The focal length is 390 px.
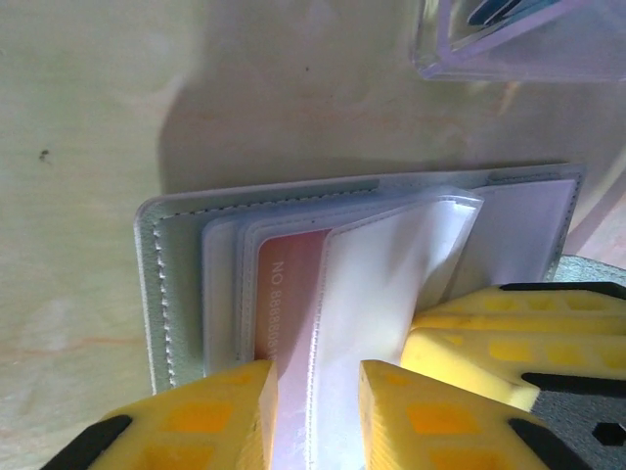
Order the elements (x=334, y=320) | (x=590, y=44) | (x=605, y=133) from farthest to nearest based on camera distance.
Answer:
(x=605, y=133)
(x=590, y=44)
(x=334, y=320)

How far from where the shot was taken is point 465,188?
11.6 centimetres

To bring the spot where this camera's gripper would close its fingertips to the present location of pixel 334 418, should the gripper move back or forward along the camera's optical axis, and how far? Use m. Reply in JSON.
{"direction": "forward", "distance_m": 0.021}

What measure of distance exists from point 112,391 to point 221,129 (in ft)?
0.21

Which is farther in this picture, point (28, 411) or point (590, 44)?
point (590, 44)

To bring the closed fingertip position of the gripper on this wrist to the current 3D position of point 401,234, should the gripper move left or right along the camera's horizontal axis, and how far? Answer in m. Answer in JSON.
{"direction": "right", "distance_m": 0.022}

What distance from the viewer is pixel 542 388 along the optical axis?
0.276ft

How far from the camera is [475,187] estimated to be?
0.386 feet

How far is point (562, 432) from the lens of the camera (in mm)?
83

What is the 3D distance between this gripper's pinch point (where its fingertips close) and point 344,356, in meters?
0.02

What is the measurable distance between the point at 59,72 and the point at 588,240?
21.2 centimetres

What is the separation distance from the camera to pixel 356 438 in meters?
0.13

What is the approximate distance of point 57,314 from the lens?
7.4cm

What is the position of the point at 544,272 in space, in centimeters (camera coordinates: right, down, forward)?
(9.7, 1.6, 15.9)

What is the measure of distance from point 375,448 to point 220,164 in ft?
0.22

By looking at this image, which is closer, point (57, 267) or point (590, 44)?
point (57, 267)

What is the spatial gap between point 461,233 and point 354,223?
43 millimetres

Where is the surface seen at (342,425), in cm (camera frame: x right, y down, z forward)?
(0.9, 6.0, 12.0)

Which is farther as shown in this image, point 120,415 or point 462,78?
point 462,78

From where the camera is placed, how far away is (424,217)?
10.5cm

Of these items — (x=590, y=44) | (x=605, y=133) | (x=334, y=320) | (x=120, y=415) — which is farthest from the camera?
(x=605, y=133)

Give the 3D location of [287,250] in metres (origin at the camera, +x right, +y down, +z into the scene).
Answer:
(-0.006, 0.003, 0.083)

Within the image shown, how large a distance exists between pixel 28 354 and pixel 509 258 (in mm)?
145

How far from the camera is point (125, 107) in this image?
66mm

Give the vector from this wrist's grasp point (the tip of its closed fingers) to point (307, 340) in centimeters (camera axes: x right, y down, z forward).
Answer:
(-0.2, -0.3, 0.2)

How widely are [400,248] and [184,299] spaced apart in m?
0.06

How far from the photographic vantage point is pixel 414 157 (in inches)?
4.13
